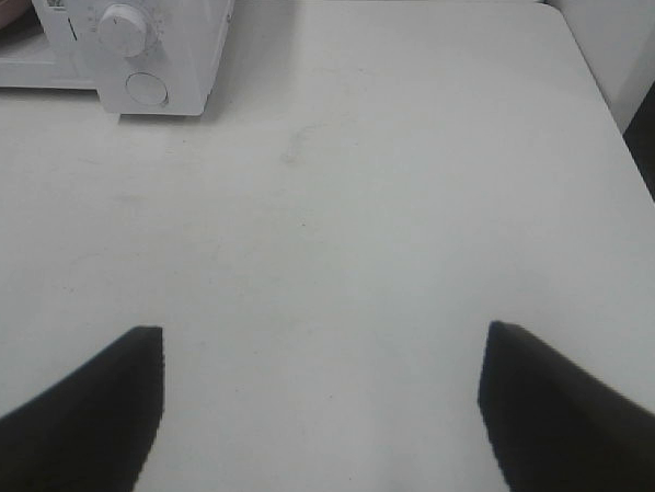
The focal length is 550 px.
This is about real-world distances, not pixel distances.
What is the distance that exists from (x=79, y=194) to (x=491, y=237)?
1.140ft

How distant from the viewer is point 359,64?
584 millimetres

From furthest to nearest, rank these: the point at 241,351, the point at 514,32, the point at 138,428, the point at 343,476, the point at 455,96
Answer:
the point at 514,32 → the point at 455,96 → the point at 241,351 → the point at 343,476 → the point at 138,428

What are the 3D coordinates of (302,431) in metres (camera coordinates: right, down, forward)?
(-0.016, 0.116, 0.352)

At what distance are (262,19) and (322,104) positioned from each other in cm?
16.8

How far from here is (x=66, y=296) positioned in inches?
16.05

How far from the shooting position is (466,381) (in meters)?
0.372

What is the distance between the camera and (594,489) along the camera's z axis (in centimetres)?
8.0

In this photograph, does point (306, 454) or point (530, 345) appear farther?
point (306, 454)

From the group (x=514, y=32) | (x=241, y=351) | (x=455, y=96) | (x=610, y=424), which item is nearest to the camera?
(x=610, y=424)

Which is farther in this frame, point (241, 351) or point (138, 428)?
point (241, 351)

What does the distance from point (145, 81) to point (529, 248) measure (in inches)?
13.93

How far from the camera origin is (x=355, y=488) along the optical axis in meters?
0.333

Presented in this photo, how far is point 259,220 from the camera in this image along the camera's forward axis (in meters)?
0.453

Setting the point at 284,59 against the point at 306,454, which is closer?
the point at 306,454

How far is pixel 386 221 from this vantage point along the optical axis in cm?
45.4

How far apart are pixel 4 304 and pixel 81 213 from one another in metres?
0.092

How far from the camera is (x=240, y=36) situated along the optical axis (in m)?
0.611

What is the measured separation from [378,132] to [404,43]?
15.4cm

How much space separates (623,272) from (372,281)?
0.638ft

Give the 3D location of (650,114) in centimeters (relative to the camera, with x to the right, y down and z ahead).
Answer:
(33.3, -13.6, 56.8)

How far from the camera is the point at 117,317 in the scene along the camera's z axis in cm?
39.8

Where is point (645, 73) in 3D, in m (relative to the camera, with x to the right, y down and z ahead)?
(0.311, -0.169, 0.536)
